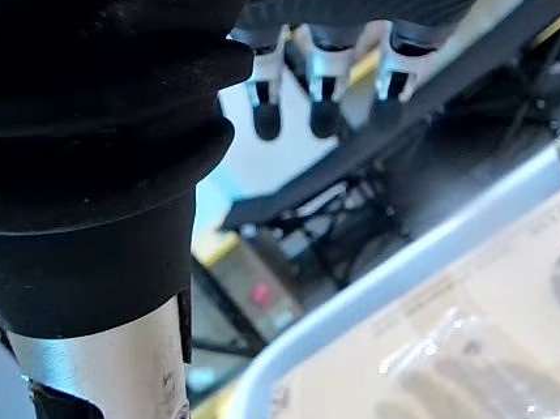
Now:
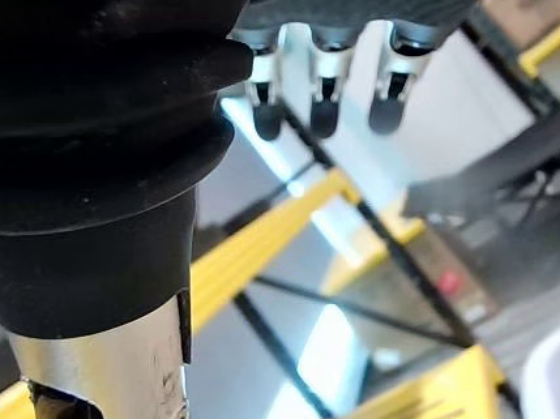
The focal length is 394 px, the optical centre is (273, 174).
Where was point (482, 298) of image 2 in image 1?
[289, 305]
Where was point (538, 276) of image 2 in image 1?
[333, 281]
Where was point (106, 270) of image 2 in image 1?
on the gripper
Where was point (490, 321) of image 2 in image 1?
[294, 327]
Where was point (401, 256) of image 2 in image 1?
[202, 276]
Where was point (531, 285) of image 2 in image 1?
[327, 290]
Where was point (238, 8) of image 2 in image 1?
on the gripper
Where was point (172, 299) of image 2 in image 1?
on the gripper
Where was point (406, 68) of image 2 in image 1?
on the gripper
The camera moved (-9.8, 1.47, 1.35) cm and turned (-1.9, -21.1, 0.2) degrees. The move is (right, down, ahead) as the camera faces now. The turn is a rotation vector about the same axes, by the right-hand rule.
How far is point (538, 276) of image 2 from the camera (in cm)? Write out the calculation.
Match in image 1: (333, 281)
Lens distortion: small
Corrected for the turn = (333, 281) rotated by (1.9, 21.1, -0.2) degrees = (497, 280)
Disparity in x = 497 − 538 = -41 px
Pixels from centre = 497 − 273 = 224 px
Depth = (focal length × move right − pixels from centre × move ahead) ÷ disparity = (394 × (-9.8) − 224 × 1.35) ÷ (-41) = (-3861.2 − 302.4) ÷ (-41) = -4163.6 ÷ (-41) = 101.6 cm
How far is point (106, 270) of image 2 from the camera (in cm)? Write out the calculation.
Match in image 1: it moves with the camera, so can't triangulate
Depth ≈ 6.2 cm
